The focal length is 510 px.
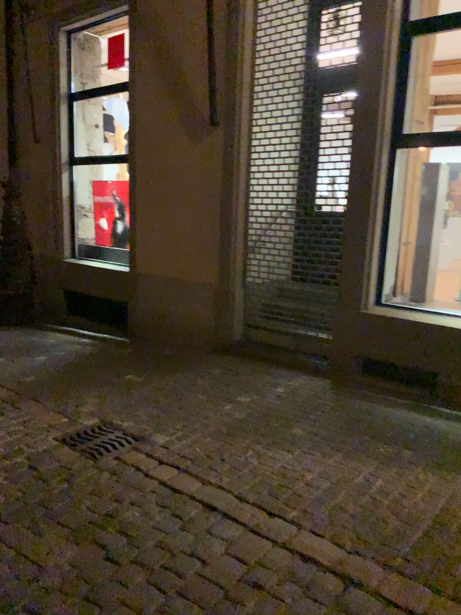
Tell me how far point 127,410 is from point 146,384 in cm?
55

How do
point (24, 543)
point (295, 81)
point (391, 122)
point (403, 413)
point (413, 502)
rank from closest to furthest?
1. point (24, 543)
2. point (413, 502)
3. point (403, 413)
4. point (391, 122)
5. point (295, 81)

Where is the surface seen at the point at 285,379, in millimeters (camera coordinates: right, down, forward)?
(492, 690, 4449)

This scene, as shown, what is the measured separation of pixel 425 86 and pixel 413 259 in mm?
1343

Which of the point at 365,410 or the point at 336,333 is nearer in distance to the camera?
the point at 365,410

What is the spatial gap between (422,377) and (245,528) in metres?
2.27

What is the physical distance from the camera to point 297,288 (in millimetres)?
4910

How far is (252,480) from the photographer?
280 centimetres

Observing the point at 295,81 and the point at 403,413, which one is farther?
the point at 295,81

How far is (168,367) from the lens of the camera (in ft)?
15.7

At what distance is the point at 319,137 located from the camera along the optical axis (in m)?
4.55

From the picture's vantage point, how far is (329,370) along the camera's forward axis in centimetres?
459

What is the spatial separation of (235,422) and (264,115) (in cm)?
297

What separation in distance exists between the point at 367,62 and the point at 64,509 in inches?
150

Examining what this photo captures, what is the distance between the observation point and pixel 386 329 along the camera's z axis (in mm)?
4145

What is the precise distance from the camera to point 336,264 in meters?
4.57

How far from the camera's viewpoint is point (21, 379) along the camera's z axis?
454cm

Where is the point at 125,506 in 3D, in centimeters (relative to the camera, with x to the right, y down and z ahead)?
(-53, 104, 257)

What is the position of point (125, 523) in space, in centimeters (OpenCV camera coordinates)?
(-50, 106, 242)

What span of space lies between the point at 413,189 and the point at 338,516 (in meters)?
2.73

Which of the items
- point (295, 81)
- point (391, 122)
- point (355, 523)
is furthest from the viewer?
point (295, 81)

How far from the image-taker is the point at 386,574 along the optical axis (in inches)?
81.5
